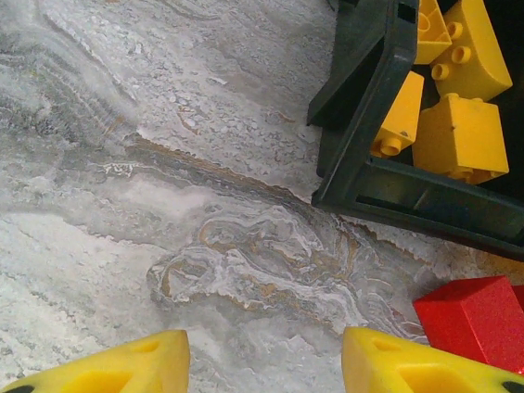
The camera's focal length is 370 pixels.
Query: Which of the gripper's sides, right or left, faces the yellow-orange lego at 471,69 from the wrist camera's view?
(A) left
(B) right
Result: (B)
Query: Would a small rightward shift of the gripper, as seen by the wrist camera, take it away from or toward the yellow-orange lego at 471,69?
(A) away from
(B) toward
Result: (B)
